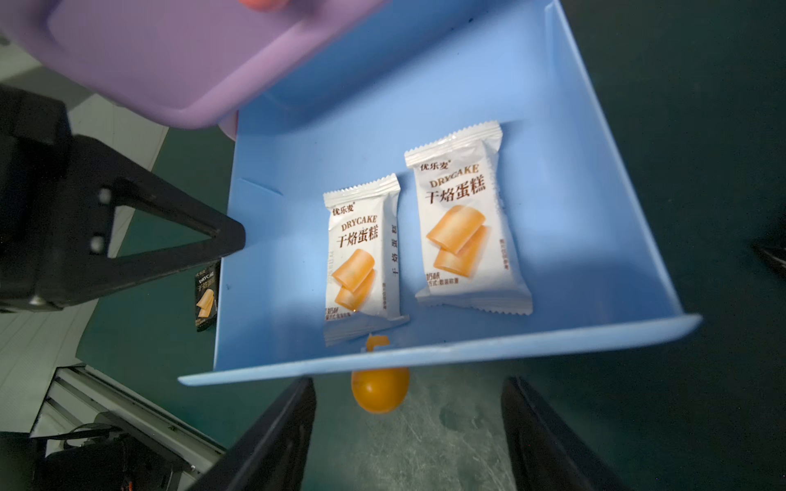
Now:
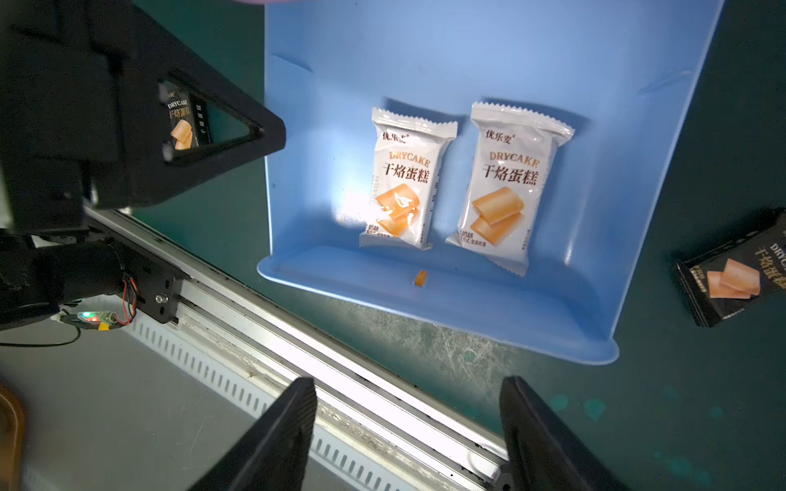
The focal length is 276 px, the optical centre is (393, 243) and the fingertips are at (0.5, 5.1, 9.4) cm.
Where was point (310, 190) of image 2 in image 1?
[274, 295]
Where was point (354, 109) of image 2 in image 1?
[314, 210]
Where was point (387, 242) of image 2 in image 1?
[353, 328]
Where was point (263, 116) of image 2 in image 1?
[220, 221]
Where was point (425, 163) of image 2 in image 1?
[373, 219]
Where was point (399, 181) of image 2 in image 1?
[353, 248]
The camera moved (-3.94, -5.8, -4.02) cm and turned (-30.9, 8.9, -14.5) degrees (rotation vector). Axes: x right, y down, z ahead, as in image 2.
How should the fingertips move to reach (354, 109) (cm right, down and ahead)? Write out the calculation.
Match in image 1: (314, 210)
Lens distortion: small
With the camera's turn undone = (314, 210) rotated by (30.9, -8.9, 14.5) degrees = (272, -15)
Parallax in y = -15 - 109 = -124 px
Pixels from centre = -15 - 243 = -258 px
Depth = (focal length * move down - pixels from centre * move ahead) / parallax = (276 * (-5.8) - (-258) * (-4.02)) / (-124) = (-1600.8 - 1037.16) / (-124) = -2637.96 / (-124) = 21.3 cm
Right of the camera ≈ -3.0 cm
Down from the camera ≈ -9.7 cm
Offset = (right, down, depth) - fingertips = (-3.0, -9.7, 21.3) - (0.5, 5.1, 9.4) = (-3.5, -14.8, 11.9) cm
Between the fingers? no
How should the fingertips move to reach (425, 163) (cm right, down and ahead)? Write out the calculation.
Match in image 1: (373, 219)
Lens distortion: small
With the camera's turn undone = (373, 219) rotated by (30.9, -8.9, 14.5) degrees = (349, 29)
Parallax in y = 29 - 163 = -134 px
Pixels from centre = 29 - 243 = -214 px
Depth = (focal length * move down - pixels from centre * move ahead) / parallax = (276 * (-5.8) - (-214) * (-4.02)) / (-134) = (-1600.8 - 860.28) / (-134) = -2461.08 / (-134) = 18.4 cm
Right of the camera ≈ 2.2 cm
Down from the camera ≈ -5.0 cm
Offset = (right, down, depth) - fingertips = (2.2, -5.0, 18.4) - (0.5, 5.1, 9.4) = (1.7, -10.1, 9.0) cm
Between the fingers? no
